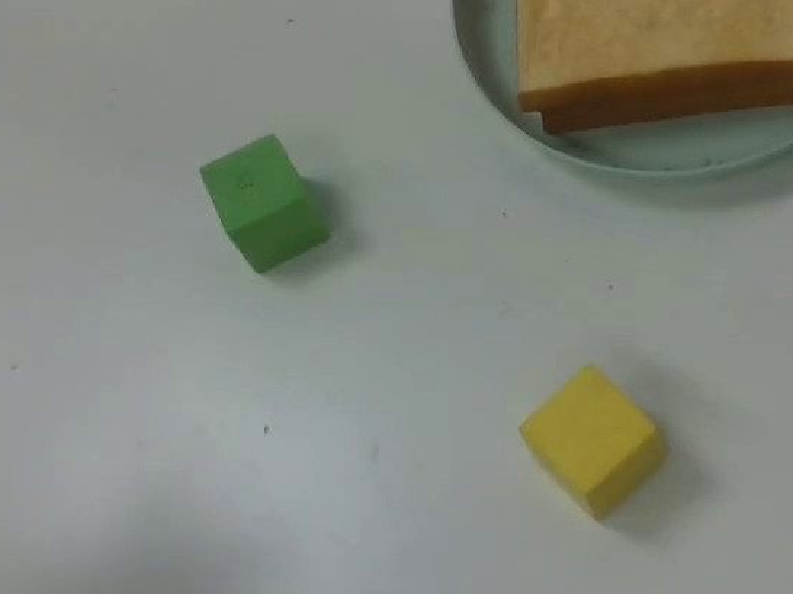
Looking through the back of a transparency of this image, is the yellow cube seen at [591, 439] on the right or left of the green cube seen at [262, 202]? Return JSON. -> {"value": "left"}
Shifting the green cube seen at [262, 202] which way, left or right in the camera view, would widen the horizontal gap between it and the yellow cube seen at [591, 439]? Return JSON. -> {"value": "left"}
